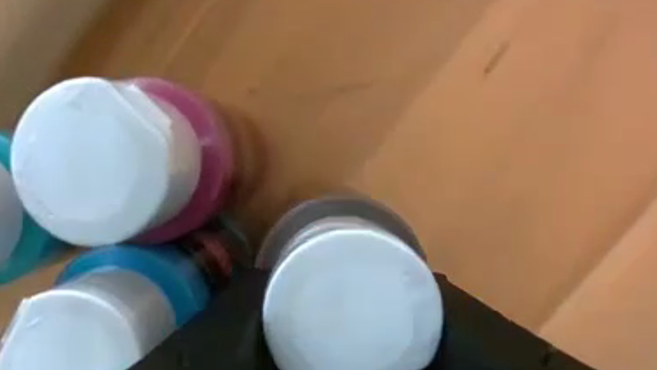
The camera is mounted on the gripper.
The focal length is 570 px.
Q1. Across the image, toward the white-capped paint bottle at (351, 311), which way does the white cap at (107, 163) need to go? Left or right?
1: right
2: left
A1. 1

Q2. To bring the white-capped paint bottle over to the white cap at (107, 163), does the robot need to move it down or up in the image?
1: down
2: up
A2. 2

Q3. Does the white cap at (107, 163) measure narrower than 2 inches?
1: Yes
2: No
A3. 1

